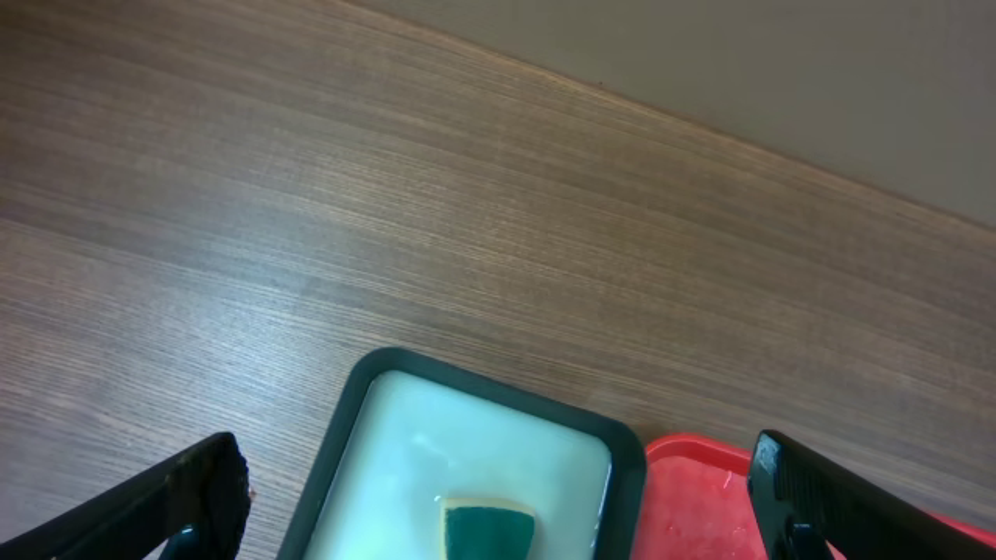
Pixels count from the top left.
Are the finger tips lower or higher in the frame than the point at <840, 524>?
higher

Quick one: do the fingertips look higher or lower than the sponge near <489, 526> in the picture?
higher

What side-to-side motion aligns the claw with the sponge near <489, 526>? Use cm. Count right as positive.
-0.5

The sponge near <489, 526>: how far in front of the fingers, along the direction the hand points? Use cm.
12.7

